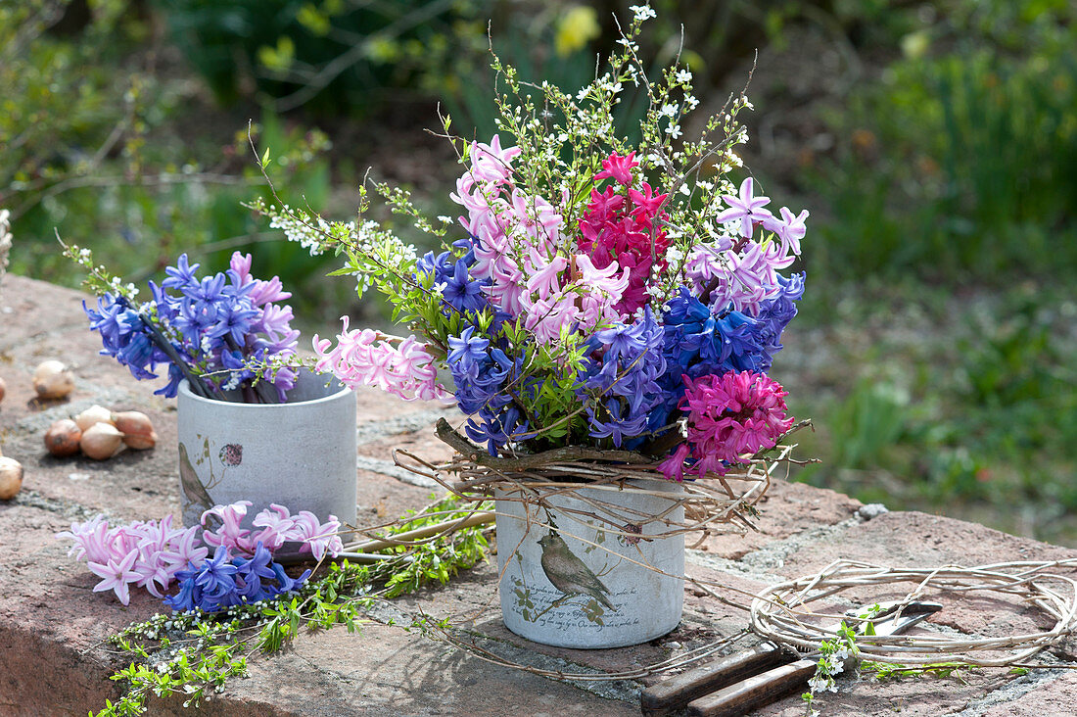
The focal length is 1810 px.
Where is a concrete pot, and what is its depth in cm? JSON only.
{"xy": [591, 567], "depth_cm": 128.2}
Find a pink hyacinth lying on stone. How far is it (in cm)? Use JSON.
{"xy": [185, 546], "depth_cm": 136.0}
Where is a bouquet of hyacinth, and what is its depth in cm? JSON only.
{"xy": [197, 329], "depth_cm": 140.4}
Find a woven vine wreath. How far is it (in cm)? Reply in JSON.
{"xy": [603, 473], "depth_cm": 125.1}
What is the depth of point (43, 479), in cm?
160.7
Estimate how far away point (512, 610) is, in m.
1.321
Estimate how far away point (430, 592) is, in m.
1.412
